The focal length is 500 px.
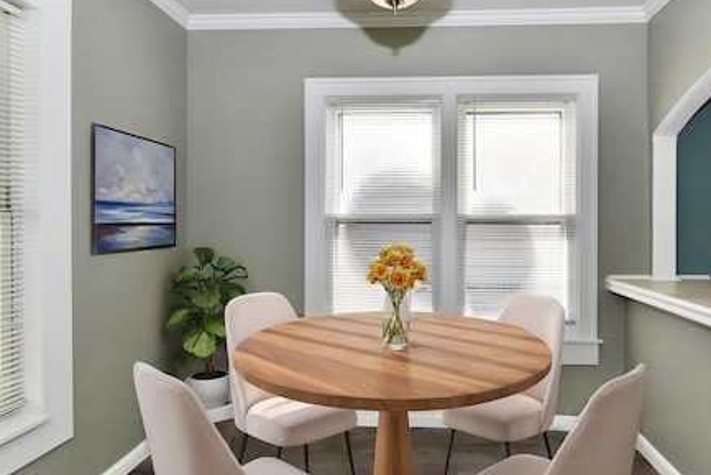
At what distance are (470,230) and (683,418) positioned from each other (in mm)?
1586

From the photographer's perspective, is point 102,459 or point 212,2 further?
point 212,2

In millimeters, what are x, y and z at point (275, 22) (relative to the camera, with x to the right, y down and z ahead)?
(-515, -1426, 3420)

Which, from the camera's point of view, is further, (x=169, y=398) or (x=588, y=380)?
(x=588, y=380)

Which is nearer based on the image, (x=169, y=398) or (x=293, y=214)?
(x=169, y=398)

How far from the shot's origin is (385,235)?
3.35 metres

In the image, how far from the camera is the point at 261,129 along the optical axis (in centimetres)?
349

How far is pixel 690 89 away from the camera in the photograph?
96.8 inches

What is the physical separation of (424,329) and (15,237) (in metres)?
1.72

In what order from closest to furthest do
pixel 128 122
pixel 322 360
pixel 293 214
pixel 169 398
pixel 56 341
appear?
pixel 169 398 → pixel 322 360 → pixel 56 341 → pixel 128 122 → pixel 293 214

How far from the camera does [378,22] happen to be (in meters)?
3.28

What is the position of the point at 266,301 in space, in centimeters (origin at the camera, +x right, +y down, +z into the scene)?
(-44, 33, 266)

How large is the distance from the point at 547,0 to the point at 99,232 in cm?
282

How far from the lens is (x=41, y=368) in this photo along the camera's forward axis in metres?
2.29

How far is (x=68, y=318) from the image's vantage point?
7.95ft

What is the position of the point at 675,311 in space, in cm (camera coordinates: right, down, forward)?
(153, 35, 223)

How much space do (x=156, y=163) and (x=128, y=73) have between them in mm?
516

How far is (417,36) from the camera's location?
10.7ft

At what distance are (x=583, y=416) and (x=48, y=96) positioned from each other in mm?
2403

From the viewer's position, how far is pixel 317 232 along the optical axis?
11.1ft

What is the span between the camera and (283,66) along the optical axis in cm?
345

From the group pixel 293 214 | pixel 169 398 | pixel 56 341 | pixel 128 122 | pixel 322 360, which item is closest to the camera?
pixel 169 398

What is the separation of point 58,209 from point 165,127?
1.07 meters
